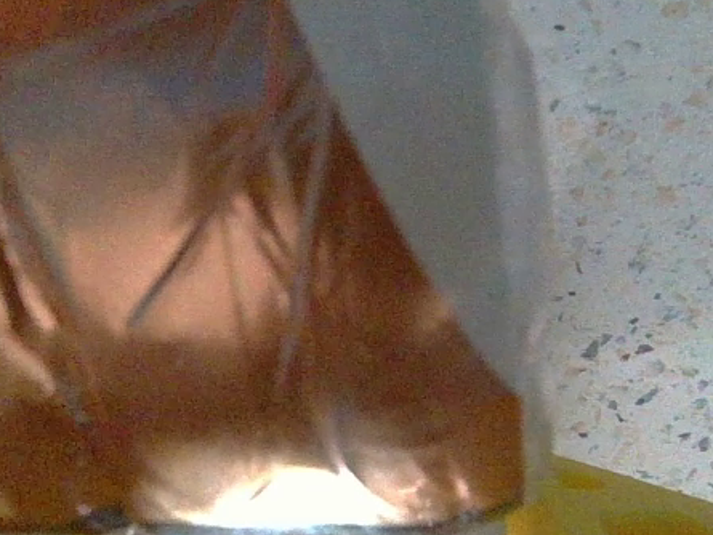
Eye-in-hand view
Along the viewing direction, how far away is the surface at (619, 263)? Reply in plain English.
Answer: In camera coordinates, the surface at (619, 263) has a depth of 10.4 centimetres.
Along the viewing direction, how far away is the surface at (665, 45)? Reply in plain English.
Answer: In camera coordinates, the surface at (665, 45) has a depth of 8.9 centimetres.
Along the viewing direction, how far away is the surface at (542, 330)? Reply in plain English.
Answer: In camera coordinates, the surface at (542, 330) has a depth of 10.6 centimetres.
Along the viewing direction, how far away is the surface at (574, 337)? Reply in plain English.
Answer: In camera coordinates, the surface at (574, 337) has a depth of 11.0 centimetres.
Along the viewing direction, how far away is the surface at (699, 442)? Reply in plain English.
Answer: In camera coordinates, the surface at (699, 442) has a depth of 12.2 centimetres.
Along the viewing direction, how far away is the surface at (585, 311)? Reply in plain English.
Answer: In camera coordinates, the surface at (585, 311) has a depth of 10.8 centimetres.
